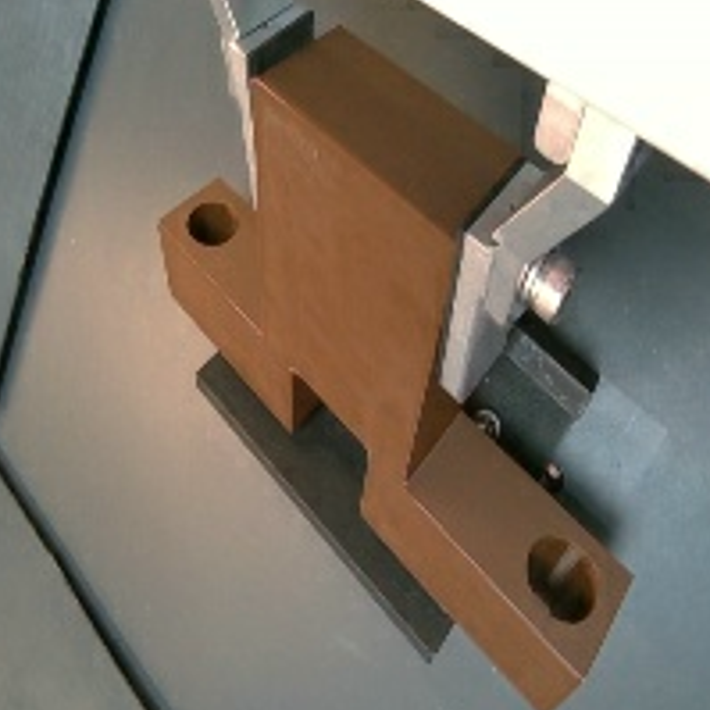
Could you tell me how far apart pixel (x=262, y=48) and pixel (x=440, y=511) really are?
[A] 146 millimeters [B] 101 millimeters [C] 210 millimeters
Answer:
[B] 101 millimeters
Checking: how far is pixel (x=230, y=533) from my camera right now?
[A] 263 millimeters [B] 146 millimeters
Answer:
[A] 263 millimeters
Checking: how far is pixel (x=312, y=597) from my camera right now?
[A] 245 millimeters [B] 125 millimeters
Answer:
[A] 245 millimeters
Seen from the camera, which is farther off, pixel (x=258, y=561) or pixel (x=440, y=511)?
[A] pixel (x=440, y=511) [B] pixel (x=258, y=561)
Answer:
[B] pixel (x=258, y=561)
Looking at this photo, is pixel (x=262, y=48) or pixel (x=565, y=233) farther from where the picture was taken?
[A] pixel (x=262, y=48) [B] pixel (x=565, y=233)
Answer:
[A] pixel (x=262, y=48)
